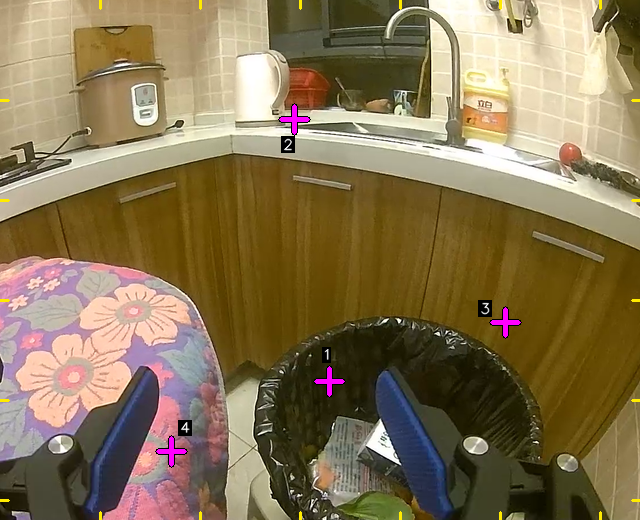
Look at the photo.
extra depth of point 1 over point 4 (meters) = 0.210
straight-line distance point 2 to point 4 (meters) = 1.166
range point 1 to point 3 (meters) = 0.403
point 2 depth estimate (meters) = 1.173
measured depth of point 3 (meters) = 0.597
